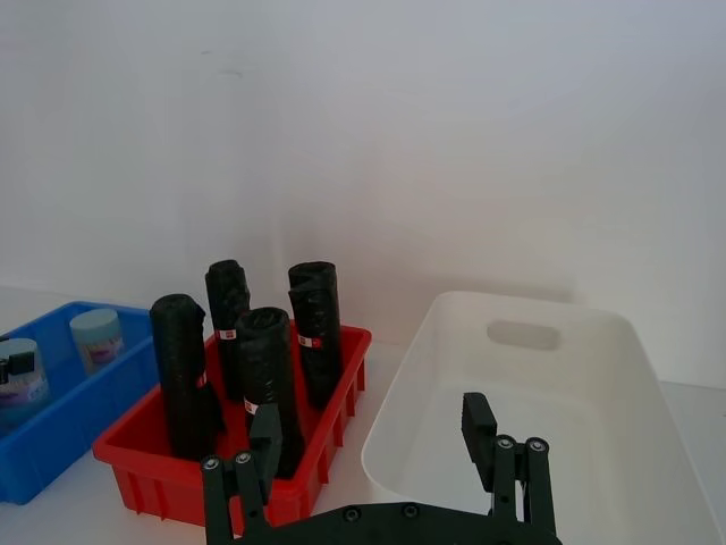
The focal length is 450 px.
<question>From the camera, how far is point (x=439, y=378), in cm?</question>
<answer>Approximately 51 cm.</answer>
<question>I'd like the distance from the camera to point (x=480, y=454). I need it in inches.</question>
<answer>Approximately 6 in.</answer>
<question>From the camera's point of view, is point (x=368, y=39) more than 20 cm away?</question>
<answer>Yes.</answer>
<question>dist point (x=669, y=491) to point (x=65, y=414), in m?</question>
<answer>Approximately 0.48 m.</answer>
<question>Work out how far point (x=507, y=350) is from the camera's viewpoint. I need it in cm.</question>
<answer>Approximately 50 cm.</answer>
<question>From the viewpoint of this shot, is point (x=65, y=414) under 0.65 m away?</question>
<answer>Yes.</answer>
